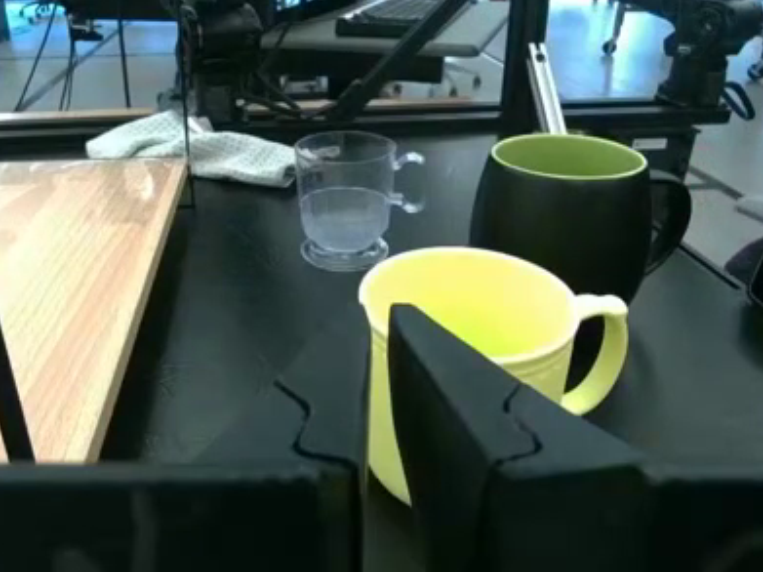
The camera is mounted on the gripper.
What's the horizontal offset of the yellow mug from the tool tip in this view? A rough figure will do. -> right by 7 cm
Estimate the distance between the fingertips and the cup at x=326, y=172. A rough figure will do. -> 35 cm
How far forward until the jaws are level with the yellow mug? A rough figure will do. -> 17 cm
